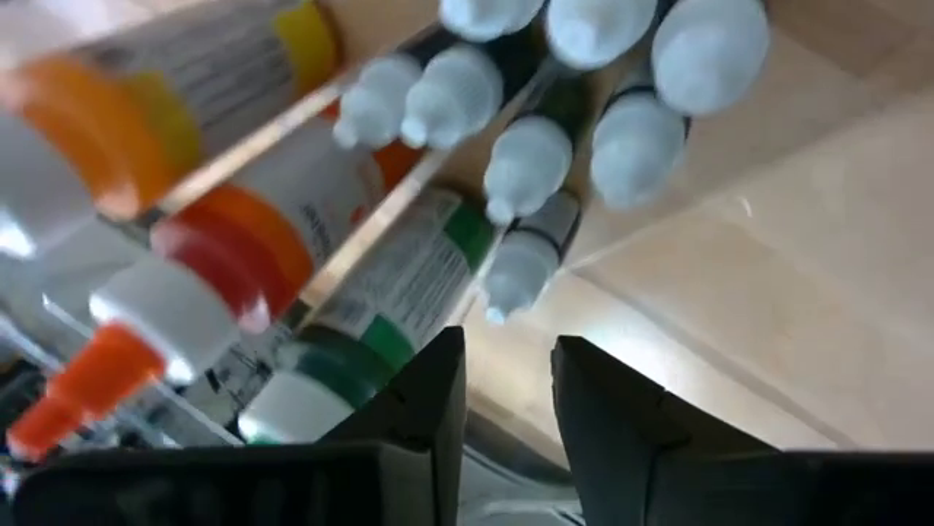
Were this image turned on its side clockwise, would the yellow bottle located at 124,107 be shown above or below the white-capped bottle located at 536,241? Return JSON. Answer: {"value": "above"}
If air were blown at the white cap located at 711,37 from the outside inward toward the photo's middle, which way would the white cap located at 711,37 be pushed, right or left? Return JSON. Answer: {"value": "left"}
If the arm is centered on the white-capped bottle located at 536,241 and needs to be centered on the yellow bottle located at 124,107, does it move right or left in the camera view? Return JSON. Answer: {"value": "left"}
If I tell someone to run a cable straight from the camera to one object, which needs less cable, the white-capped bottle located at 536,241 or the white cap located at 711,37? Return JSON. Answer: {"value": "the white cap"}
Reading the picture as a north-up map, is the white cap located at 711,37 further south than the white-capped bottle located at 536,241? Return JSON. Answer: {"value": "no"}
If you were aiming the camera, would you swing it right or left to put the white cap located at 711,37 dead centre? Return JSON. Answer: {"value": "right"}
